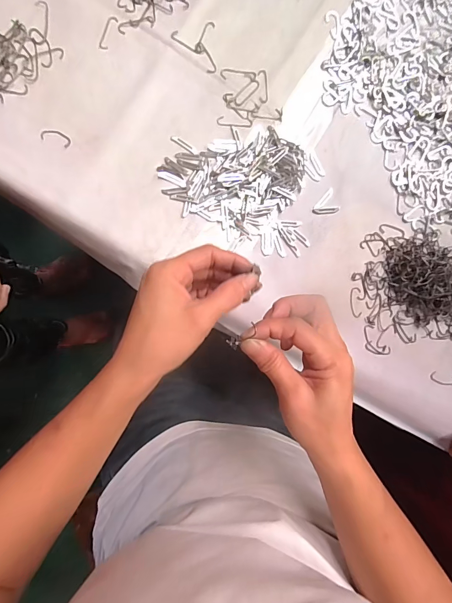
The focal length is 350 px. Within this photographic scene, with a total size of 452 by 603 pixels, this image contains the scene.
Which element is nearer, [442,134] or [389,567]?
[389,567]

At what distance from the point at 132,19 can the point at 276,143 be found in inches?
8.92

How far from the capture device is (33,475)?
0.798 ft

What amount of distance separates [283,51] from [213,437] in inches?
19.13

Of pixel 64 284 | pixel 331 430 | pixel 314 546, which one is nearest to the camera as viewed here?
pixel 331 430

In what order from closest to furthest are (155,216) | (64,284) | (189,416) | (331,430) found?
(331,430) < (155,216) < (189,416) < (64,284)

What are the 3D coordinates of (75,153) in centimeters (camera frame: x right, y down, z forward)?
(-17.3, -17.1, 40.2)

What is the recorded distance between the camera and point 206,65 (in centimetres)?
42.7

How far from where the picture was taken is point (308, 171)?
1.426ft

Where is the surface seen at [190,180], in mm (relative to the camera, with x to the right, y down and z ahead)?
(-42, -144, 417)

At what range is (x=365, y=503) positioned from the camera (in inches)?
10.20

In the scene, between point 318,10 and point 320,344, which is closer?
point 320,344

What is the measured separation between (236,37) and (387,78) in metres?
0.202

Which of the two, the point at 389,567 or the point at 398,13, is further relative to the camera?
the point at 398,13

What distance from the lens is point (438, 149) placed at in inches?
18.09

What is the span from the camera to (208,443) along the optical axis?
40.6 centimetres

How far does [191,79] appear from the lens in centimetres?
42.5

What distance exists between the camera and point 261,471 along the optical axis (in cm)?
37.3

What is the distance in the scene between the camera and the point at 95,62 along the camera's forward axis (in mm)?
410

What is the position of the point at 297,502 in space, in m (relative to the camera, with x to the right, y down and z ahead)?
(0.070, 0.198, 0.345)

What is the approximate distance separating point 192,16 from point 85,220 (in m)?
0.285

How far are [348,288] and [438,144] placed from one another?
227mm

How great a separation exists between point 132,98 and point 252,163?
0.161 m
